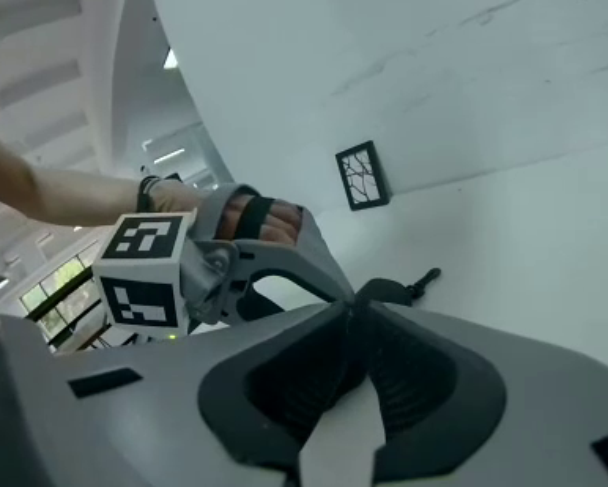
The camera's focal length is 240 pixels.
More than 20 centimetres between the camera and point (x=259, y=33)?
Yep.
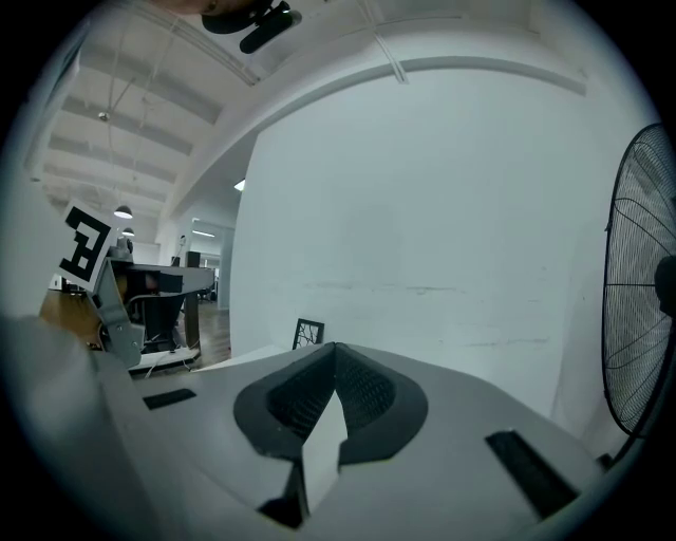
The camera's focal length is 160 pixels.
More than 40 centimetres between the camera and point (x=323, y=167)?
Yep.
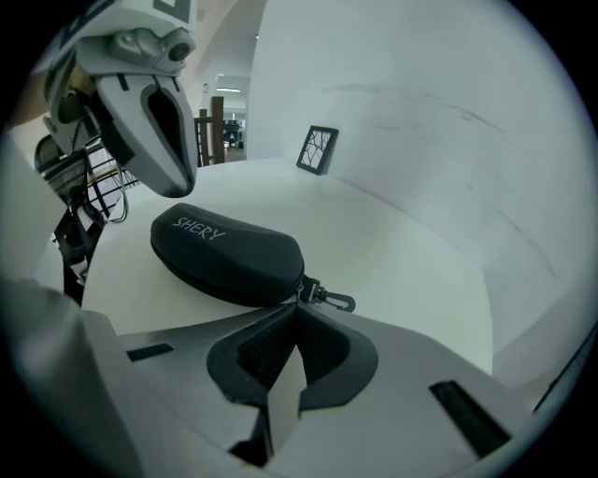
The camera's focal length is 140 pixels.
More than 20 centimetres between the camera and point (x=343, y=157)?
Yep.
